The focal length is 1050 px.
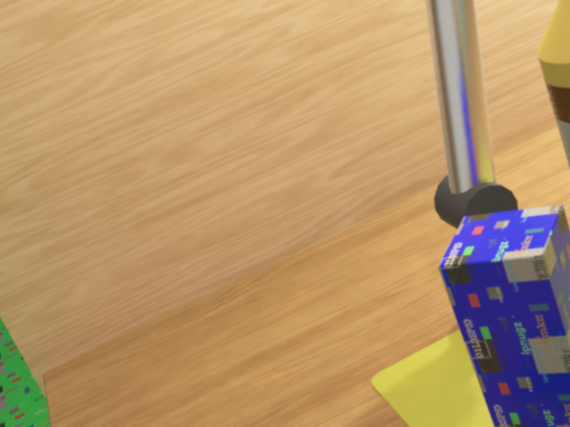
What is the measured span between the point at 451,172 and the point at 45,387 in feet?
1.830

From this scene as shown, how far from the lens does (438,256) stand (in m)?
1.147

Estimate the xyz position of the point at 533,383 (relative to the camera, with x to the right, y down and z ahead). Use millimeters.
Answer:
(175, 119, 734)

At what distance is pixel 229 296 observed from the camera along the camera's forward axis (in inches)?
49.12

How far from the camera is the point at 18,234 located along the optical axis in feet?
3.895

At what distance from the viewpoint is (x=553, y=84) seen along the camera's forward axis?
58.3 centimetres

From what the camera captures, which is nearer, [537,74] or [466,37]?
[466,37]

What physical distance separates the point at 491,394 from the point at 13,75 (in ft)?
2.122

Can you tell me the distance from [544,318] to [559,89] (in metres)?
0.187

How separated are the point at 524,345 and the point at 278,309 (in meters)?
0.483

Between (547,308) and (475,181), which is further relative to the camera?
(475,181)

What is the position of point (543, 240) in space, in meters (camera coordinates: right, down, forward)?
(0.172, 0.018, 0.695)

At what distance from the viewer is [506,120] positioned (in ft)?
4.315

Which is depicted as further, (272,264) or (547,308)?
(272,264)

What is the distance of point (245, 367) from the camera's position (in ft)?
3.562

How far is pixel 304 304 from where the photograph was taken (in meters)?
1.160

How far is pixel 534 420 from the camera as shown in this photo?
0.751 meters

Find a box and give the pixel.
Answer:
(529, 321)
